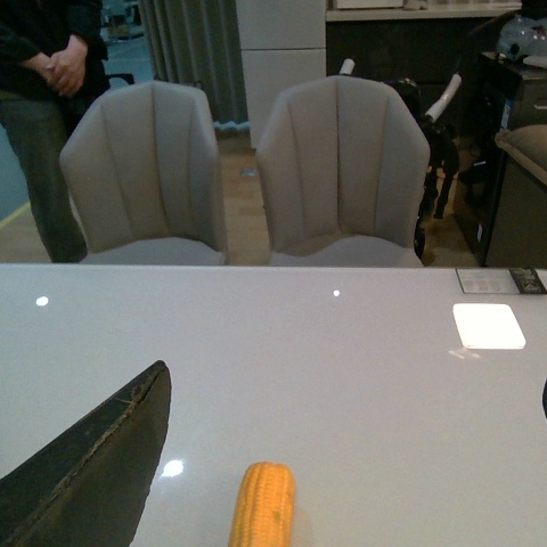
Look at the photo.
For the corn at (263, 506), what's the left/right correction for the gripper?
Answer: 53 millimeters left
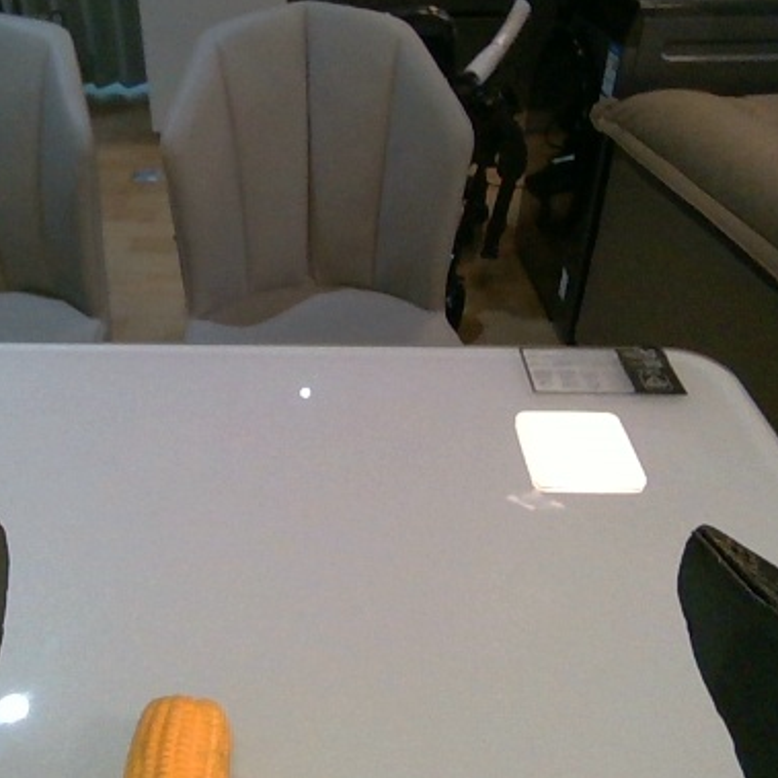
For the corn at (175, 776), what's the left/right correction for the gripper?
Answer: 53 millimeters left
